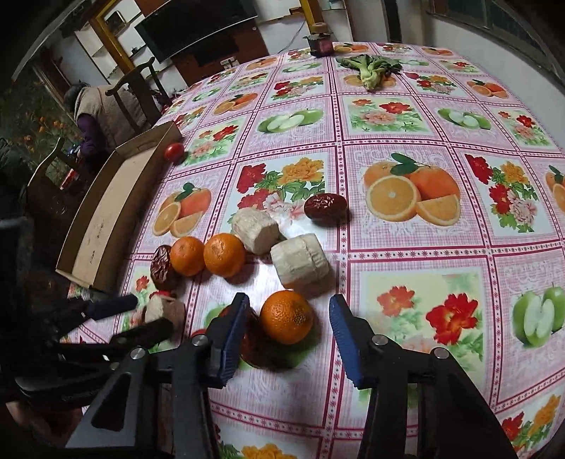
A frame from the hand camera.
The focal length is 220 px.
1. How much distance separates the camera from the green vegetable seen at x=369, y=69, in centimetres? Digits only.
23.7
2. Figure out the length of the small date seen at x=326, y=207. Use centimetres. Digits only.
3.3
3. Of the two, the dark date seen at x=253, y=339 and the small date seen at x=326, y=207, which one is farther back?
small date
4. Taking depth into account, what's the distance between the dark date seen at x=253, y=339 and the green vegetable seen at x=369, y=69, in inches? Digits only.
14.8
